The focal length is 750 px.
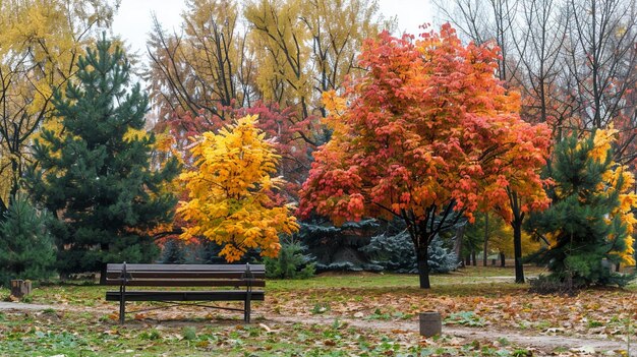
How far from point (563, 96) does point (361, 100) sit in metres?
17.6

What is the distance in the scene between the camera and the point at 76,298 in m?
16.3

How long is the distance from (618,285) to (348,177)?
7.25 meters

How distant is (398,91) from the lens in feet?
56.4

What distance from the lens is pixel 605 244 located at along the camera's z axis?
58.0 ft

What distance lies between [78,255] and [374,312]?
46.2 feet

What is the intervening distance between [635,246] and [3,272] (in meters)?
29.3

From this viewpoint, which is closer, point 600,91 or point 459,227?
point 600,91

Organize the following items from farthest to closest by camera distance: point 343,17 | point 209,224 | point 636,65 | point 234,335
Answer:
point 343,17
point 636,65
point 209,224
point 234,335

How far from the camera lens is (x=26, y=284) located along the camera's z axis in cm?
1571

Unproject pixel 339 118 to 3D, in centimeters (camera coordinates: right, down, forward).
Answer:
(53, -154, 1908)

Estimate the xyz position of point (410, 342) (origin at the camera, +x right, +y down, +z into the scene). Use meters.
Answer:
(1.02, 1.82, 8.27)

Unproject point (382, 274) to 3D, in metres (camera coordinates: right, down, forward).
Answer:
(2.58, 3.88, 30.22)

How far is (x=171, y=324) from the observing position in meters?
10.4

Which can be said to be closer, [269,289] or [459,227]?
[269,289]

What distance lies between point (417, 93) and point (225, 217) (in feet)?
24.0

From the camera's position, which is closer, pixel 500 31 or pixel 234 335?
pixel 234 335

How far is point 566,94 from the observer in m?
27.1

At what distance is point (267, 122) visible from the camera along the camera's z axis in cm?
3241

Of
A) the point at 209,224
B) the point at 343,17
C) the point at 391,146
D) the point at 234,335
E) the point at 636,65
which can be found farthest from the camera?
the point at 343,17

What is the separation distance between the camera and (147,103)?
81.6 ft

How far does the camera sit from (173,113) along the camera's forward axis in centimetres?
3872

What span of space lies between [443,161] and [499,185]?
1.51m
